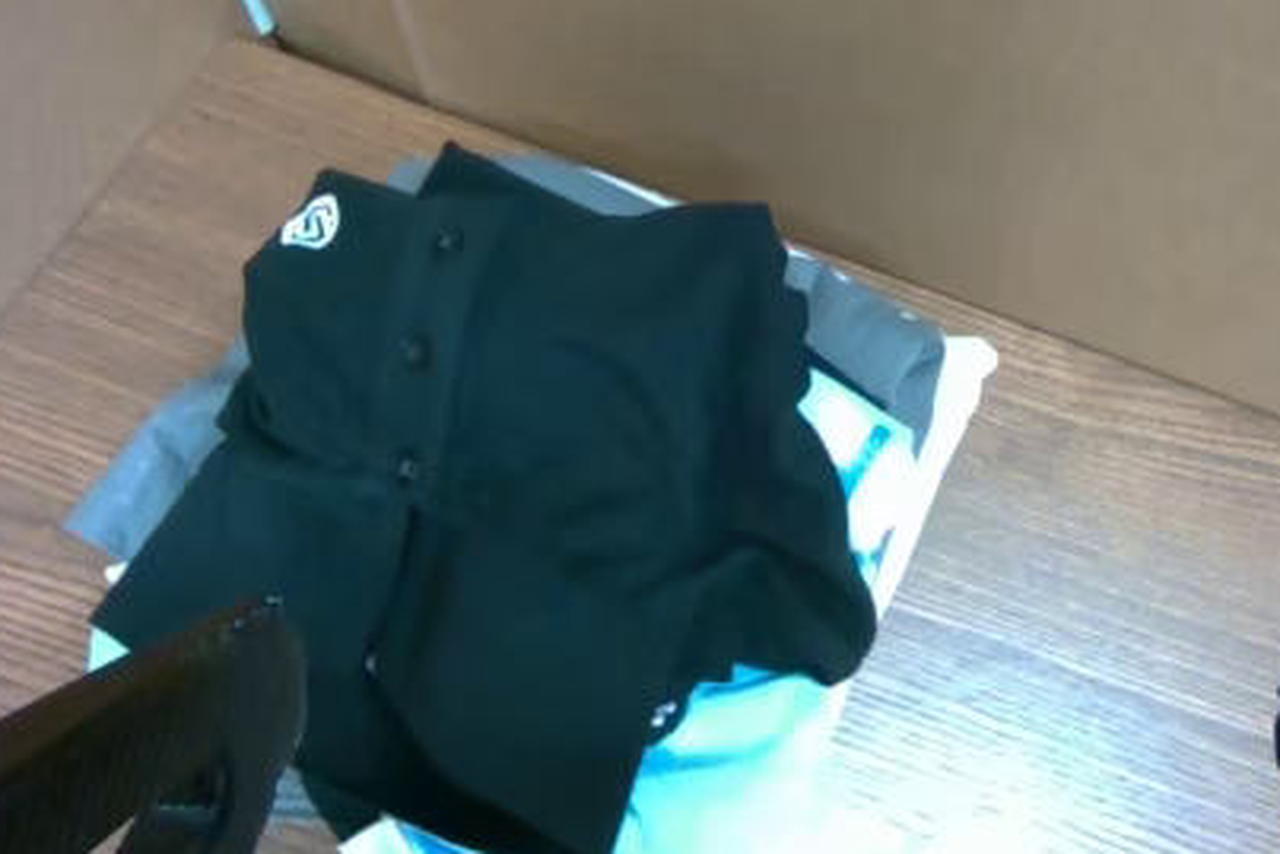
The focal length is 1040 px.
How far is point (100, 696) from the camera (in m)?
0.070
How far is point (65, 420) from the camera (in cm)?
47.3
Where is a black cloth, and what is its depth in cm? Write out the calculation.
Position in the image: (516, 480)
Edges: (215, 452), (857, 576)
Apparent size = √((857 − 215)² + (576 − 452)²) = 654 px
True size ≈ 22.3 cm
Depth = focal length × true size / apparent size = 1040 × 22.3 / 654 = 35.5 cm
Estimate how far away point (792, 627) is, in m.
0.348
